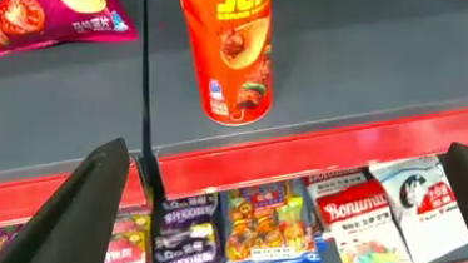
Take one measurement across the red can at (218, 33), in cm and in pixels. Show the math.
Real span ≈ 6.1 cm
Opposite edges: (189, 33), (270, 33)
Apparent span = 270 - 189 = 81 px
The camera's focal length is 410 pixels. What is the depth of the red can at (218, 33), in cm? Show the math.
Depth = focal length × real span / apparent span = 410 × 6.1 / 81 = 30.9 cm
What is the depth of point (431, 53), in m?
0.401
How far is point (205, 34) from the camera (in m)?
0.294
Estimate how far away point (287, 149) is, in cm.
34.7
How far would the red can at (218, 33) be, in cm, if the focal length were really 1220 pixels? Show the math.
Depth = focal length × real span / apparent span = 1220 × 6.1 / 81 = 91.9 cm
